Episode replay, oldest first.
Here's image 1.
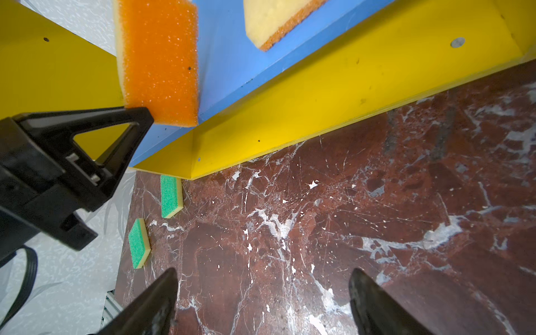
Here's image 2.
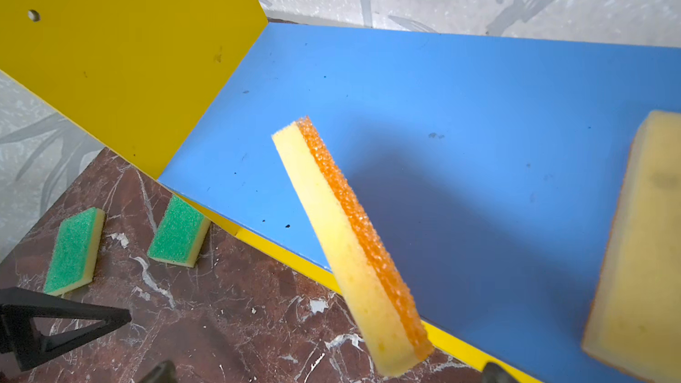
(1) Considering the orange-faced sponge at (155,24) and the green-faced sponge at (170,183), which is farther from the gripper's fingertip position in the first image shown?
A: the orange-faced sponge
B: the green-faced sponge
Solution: B
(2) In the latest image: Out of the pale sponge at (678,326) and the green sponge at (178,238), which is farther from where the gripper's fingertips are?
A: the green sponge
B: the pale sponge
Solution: A
